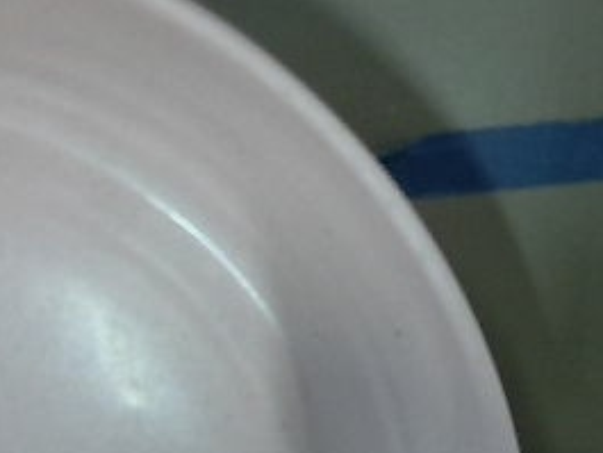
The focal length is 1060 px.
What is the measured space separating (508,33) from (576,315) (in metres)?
0.047

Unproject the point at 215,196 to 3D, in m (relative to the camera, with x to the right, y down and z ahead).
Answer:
(-0.013, -0.005, 0.164)

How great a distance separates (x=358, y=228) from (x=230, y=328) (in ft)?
0.095

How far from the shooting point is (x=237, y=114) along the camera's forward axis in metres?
0.156

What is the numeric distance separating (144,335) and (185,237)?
0.017m

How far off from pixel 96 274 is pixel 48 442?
30 millimetres

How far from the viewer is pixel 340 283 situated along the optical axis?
160 millimetres

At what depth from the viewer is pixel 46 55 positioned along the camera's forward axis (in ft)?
0.526

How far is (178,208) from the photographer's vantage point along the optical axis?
6.58 inches

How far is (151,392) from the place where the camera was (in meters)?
0.174

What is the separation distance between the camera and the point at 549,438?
0.563 ft

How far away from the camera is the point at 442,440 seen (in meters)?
0.159

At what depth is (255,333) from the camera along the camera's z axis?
169 mm

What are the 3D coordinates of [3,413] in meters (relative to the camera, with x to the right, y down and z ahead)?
(-0.047, 0.030, 0.177)

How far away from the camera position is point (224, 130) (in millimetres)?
158

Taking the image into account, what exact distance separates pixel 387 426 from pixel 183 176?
0.050m

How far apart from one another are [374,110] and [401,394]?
44 millimetres

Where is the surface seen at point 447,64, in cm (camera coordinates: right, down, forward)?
(2.3, -2.5, 16.2)
